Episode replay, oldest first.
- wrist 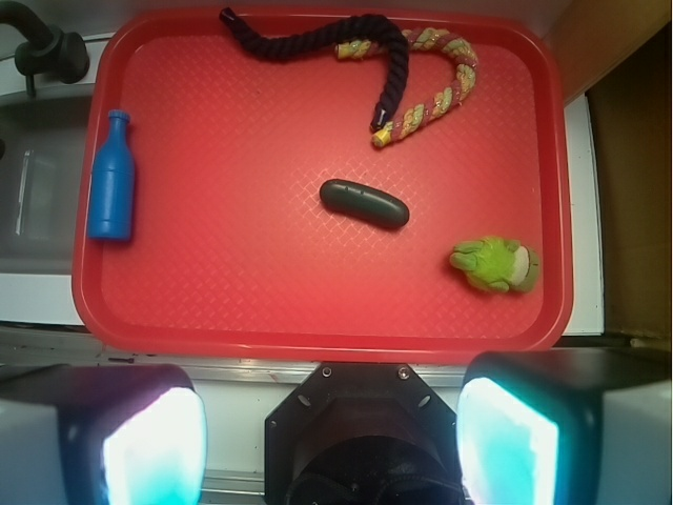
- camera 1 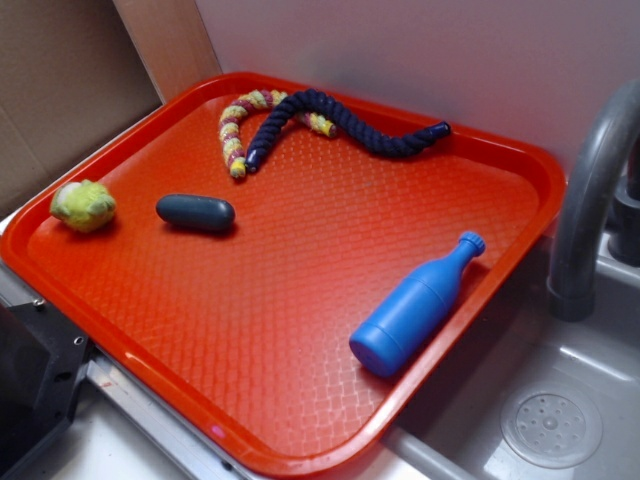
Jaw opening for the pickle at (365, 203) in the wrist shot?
Somewhere near 2.9 cm.
